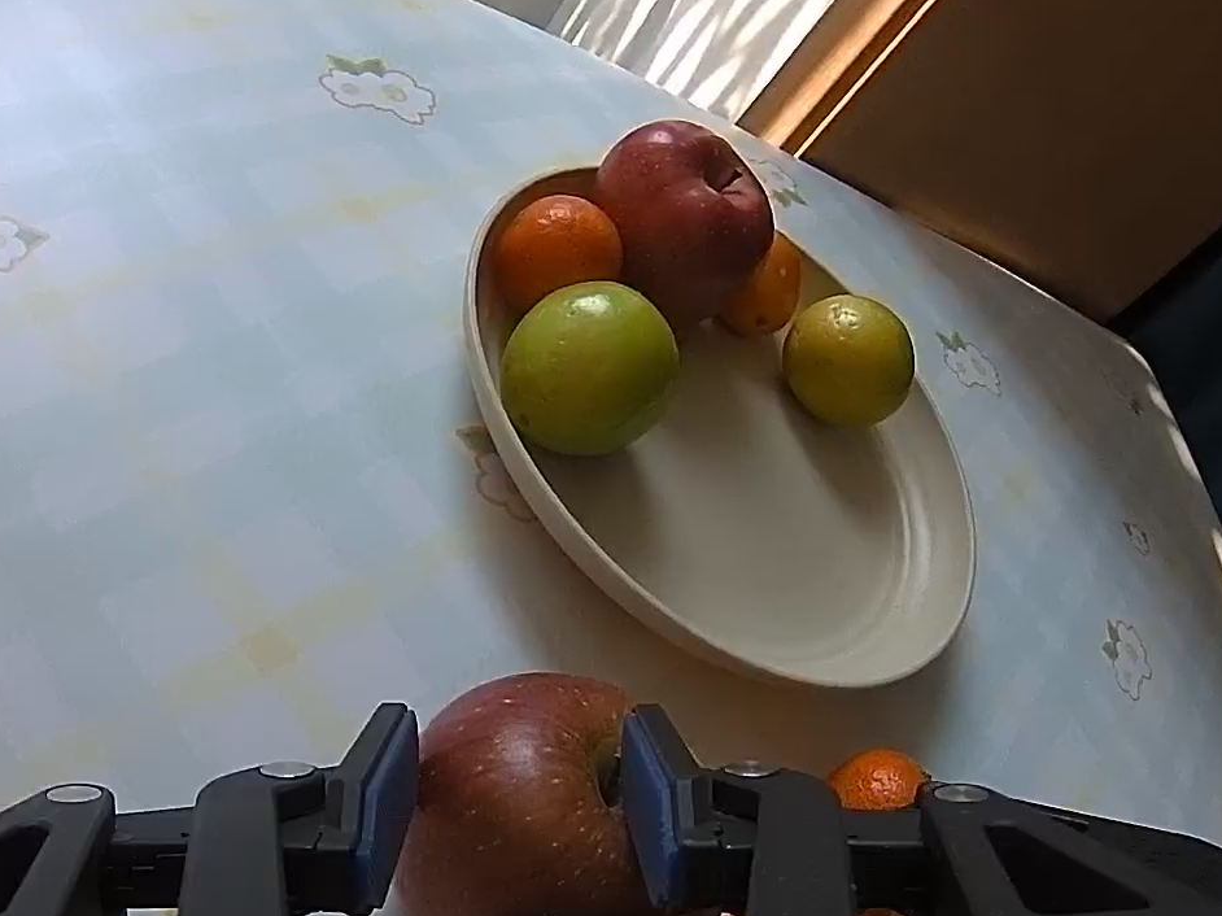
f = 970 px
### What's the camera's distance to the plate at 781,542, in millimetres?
298 mm

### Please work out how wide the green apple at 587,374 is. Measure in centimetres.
4.9 cm

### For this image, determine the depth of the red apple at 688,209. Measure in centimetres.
27.7 cm

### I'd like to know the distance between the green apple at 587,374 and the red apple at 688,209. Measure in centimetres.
7.2 cm

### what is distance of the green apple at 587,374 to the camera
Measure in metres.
0.243 m

